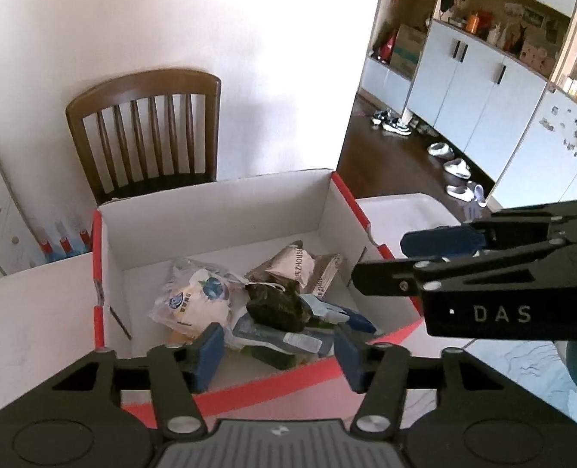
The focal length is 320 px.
Of pixel column 159, row 319 and pixel column 393, row 247, the more distant from the viewpoint is pixel column 393, row 247.
Of pixel column 327, row 163 and pixel column 478, row 265, the more distant from the viewpoint is pixel column 327, row 163.
Of pixel column 521, row 74 and pixel column 452, row 7, the more distant from the viewpoint is pixel column 452, row 7.
From the lens, pixel column 316, row 310 is about 302 mm away.
From pixel column 316, row 310 to pixel column 393, row 247 it is 217 mm.
Going straight from pixel column 452, row 7 to pixel column 327, row 163 covers 1836 mm.
